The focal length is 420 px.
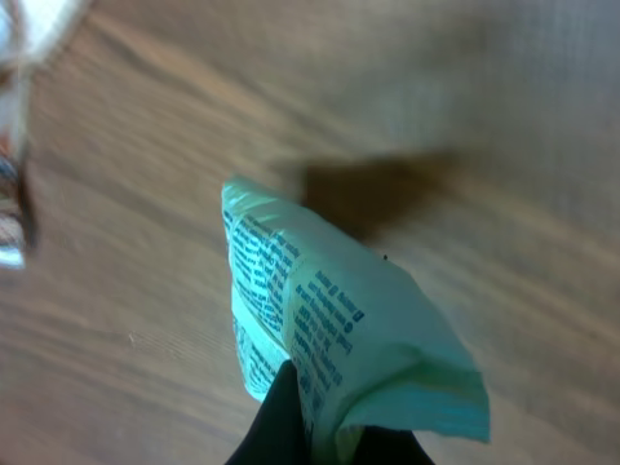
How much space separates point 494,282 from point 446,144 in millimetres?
58

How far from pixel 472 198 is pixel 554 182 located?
2.9 centimetres

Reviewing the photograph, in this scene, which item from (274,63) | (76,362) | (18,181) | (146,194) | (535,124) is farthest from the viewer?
(76,362)

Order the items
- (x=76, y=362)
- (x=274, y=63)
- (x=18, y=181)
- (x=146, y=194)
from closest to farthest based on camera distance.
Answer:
(x=274, y=63) → (x=146, y=194) → (x=18, y=181) → (x=76, y=362)

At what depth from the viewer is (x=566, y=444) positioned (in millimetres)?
174

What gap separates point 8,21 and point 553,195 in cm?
22.1

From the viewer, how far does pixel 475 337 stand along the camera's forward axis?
0.172 m

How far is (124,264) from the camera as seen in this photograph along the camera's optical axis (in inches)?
8.90

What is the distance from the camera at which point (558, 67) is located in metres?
0.129

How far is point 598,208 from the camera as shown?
0.455 feet

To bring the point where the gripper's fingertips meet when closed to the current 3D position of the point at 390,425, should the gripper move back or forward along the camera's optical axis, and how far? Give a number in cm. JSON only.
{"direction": "back", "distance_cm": 3.1}

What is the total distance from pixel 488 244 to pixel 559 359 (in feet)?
0.189

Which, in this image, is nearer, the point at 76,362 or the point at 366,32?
the point at 366,32

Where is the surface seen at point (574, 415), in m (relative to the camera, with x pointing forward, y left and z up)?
(0.168, -0.112, -0.078)

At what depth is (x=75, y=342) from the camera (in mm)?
263

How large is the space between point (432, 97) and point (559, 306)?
0.310 ft

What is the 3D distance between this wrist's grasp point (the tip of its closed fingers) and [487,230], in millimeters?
92

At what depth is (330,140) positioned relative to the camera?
6.48 inches

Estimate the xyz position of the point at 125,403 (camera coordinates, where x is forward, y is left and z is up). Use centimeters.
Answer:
(26.6, 11.2, -10.5)

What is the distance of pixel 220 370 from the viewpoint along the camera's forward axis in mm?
229

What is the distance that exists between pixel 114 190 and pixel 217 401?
0.411 feet

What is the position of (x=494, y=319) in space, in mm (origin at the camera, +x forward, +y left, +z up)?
(166, -76, -36)

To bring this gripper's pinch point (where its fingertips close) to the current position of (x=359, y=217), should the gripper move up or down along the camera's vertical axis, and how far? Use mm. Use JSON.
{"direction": "up", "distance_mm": 41}

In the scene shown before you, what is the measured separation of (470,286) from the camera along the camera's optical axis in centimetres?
16.5

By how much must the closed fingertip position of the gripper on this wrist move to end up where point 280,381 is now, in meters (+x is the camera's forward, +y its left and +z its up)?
(-0.012, 0.013, 0.005)

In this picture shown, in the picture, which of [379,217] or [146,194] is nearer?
[379,217]

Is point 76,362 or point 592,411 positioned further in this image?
point 76,362
